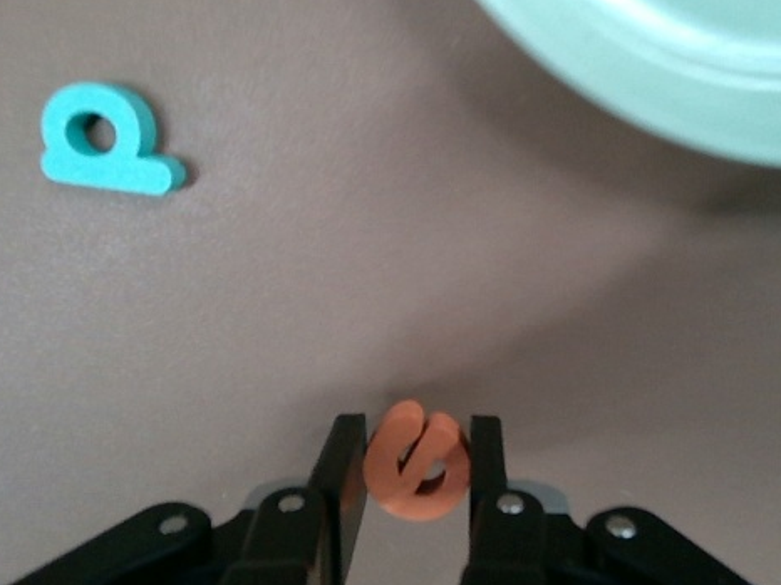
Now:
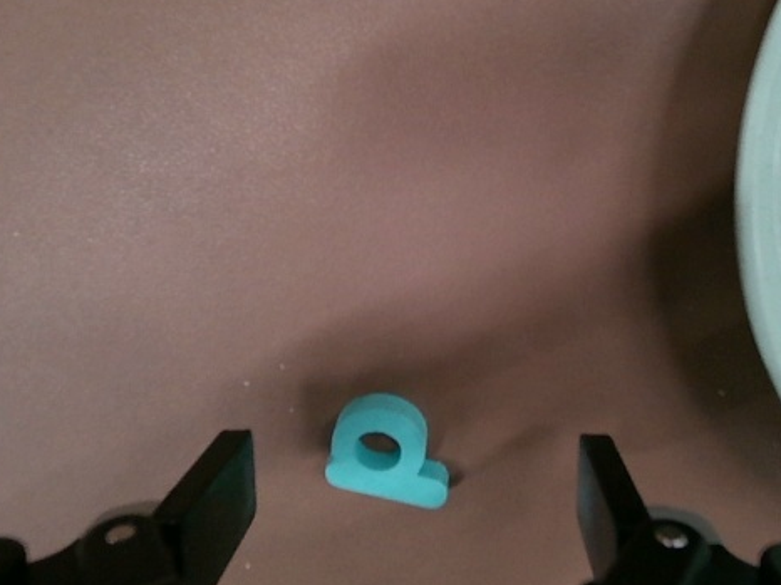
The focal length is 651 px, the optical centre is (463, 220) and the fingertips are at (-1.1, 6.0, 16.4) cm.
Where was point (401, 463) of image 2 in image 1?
[118, 146]
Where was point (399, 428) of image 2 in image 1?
[112, 106]
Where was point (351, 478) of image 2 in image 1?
[67, 169]
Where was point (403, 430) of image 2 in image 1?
[117, 109]
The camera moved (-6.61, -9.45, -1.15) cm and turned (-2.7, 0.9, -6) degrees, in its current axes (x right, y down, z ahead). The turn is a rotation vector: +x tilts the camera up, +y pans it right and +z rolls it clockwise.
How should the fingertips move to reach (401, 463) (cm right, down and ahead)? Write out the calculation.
Same point in image 1: (118, 146)
Lens distortion: small
Corrected for the turn = (118, 146) rotated by (2.7, -0.9, 6) degrees = (113, 77)
Disparity in y = 77 - 463 = -386 px
Pixels from centre = 77 - 220 = -143 px
Depth = (focal length × move down - pixels from centre × move ahead) / disparity = (651 × (-9.45) - (-143) × (-1.15)) / (-386) = (-6151.95 - 164.45) / (-386) = -6316.4 / (-386) = 16.4 cm
Right of the camera = (x - centre x) × depth / focal length = (401 - 463) × 16.4 / 651 = -1.6 cm
Down from the camera = (y - centre y) × depth / focal length = (463 - 220) × 16.4 / 651 = 6.1 cm
From the fingertips = (right, down, depth) - fingertips = (-1.6, 6.1, 16.4) - (-1.1, 6.0, 16.4) = (-0.5, 0.1, 0.0) cm
Between the fingers? yes
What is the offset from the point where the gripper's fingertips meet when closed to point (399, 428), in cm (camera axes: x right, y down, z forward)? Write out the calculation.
Same point in image 1: (112, 106)
Lens distortion: small
Corrected for the turn = (112, 106) rotated by (2.7, -0.9, 6) degrees = (111, 36)
Disparity in y = 36 - 428 = -392 px
Pixels from centre = 36 - 220 = -184 px
Depth = (focal length × move down - pixels from centre × move ahead) / disparity = (651 × (-9.45) - (-184) × (-1.15)) / (-392) = (-6151.95 - 211.6) / (-392) = -6363.55 / (-392) = 16.2 cm
Right of the camera = (x - centre x) × depth / focal length = (399 - 463) × 16.2 / 651 = -1.6 cm
Down from the camera = (y - centre y) × depth / focal length = (428 - 220) × 16.2 / 651 = 5.2 cm
From the fingertips = (right, down, depth) - fingertips = (-1.6, 5.2, 16.2) - (-1.1, 6.0, 16.4) = (-0.5, -0.8, -0.2) cm
Between the fingers? yes
